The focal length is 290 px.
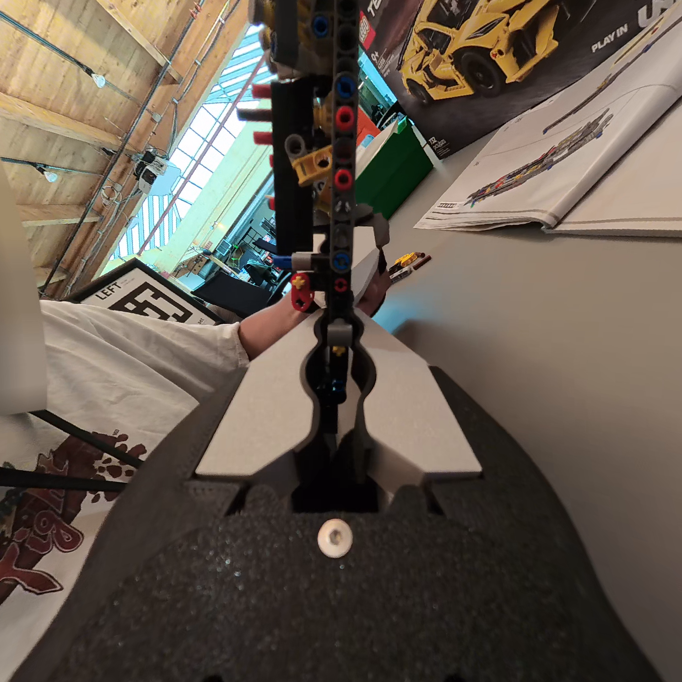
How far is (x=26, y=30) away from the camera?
2.399 m

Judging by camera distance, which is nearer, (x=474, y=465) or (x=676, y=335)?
(x=474, y=465)

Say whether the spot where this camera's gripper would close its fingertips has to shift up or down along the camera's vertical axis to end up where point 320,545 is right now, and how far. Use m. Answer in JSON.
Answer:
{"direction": "down", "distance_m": 0.050}

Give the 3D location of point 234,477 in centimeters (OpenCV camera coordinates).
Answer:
(-2.3, 3.0, 6.3)

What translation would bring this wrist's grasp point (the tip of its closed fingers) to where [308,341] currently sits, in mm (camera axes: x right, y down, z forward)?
(-11, 15, -44)

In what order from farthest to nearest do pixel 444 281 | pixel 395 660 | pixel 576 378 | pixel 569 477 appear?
1. pixel 444 281
2. pixel 576 378
3. pixel 569 477
4. pixel 395 660

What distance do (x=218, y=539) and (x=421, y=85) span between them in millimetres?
614

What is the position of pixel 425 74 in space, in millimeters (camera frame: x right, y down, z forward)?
(127, -402, 432)

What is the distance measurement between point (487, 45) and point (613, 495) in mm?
486

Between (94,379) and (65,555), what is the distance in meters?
0.164

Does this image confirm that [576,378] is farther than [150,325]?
No

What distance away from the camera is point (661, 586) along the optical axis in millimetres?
86

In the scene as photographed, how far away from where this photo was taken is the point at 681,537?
89 millimetres

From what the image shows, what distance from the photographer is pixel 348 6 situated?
0.290 ft

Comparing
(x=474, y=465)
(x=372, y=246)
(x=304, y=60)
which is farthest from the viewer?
(x=372, y=246)

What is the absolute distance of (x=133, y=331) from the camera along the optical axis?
1.298ft

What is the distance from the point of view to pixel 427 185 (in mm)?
528

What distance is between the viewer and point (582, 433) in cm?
12.4

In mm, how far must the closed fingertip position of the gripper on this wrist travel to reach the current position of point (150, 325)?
381

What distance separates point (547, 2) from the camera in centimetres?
28.3

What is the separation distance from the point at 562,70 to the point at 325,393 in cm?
45.6

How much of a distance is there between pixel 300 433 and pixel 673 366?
15.0 centimetres

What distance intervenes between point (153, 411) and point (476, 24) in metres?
0.586

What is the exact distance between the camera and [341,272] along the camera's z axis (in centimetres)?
10.8

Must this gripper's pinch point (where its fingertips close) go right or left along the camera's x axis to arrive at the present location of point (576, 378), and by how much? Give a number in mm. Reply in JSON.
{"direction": "right", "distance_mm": 116}

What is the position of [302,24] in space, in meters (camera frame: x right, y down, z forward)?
(-0.013, -0.104, 0.094)

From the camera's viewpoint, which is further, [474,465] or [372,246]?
[372,246]
